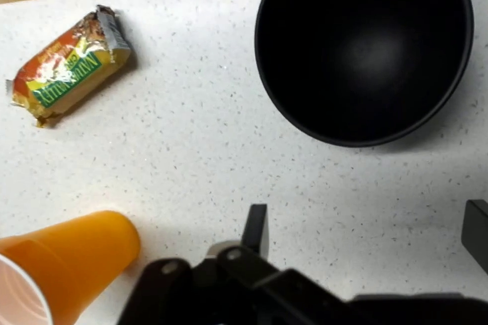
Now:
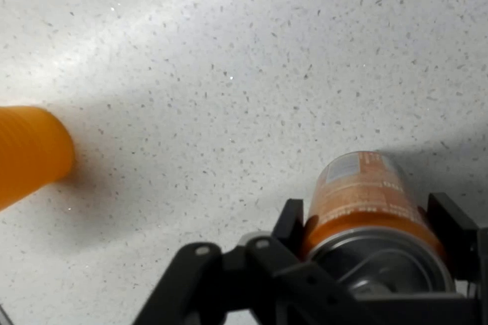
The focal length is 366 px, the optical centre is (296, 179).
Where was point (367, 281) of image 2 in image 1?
out of view
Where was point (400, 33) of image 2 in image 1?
[385, 264]
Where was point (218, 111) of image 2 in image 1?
hidden
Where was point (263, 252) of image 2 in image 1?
on the gripper
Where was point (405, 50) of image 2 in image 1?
[385, 274]
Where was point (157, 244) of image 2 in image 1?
out of view
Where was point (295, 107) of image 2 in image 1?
hidden
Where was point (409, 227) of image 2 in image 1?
moved
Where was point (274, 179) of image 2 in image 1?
hidden
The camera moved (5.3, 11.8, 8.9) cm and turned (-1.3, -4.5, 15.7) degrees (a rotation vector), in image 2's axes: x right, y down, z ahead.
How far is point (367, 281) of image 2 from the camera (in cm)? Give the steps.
Match in image 1: out of view, so can't triangulate
Estimated depth ≈ 12.2 cm
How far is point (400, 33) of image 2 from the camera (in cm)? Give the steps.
Match in image 1: (385, 264)
Lens distortion: small
With the camera's turn undone = (385, 264) rotated by (1.3, 4.5, -15.7) degrees = (434, 226)
Disparity in y = 226 - 33 = 193 px
Pixels from centre = 226 - 179 = 47 px
Depth = (focal length × move down - pixels from centre × move ahead) / disparity = (366 × 11.8 - 47 × 8.9) / 193 = (4318.8 - 418.3) / 193 = 3900.5 / 193 = 20.2 cm
